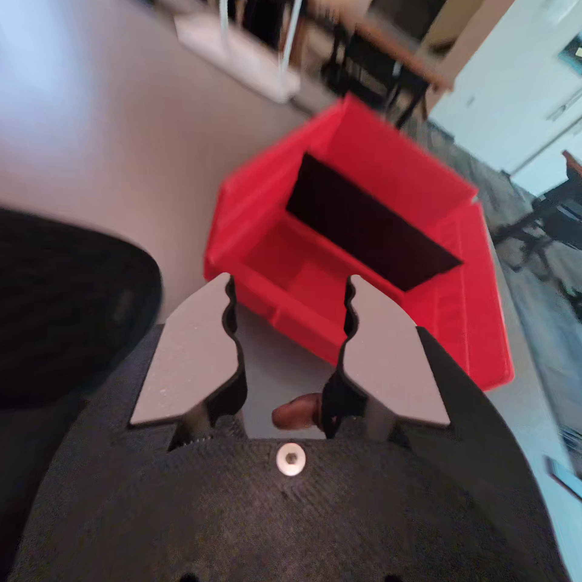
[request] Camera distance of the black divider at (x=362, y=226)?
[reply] roughly 27.0cm
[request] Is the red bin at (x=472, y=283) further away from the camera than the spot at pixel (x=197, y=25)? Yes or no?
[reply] no
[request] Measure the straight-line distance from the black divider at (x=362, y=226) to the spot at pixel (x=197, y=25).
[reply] roughly 58.5cm
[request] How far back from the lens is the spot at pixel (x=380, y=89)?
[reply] roughly 171.1cm
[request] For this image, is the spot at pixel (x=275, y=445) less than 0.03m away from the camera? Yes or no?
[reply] no
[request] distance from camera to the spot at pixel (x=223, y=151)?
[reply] roughly 33.0cm
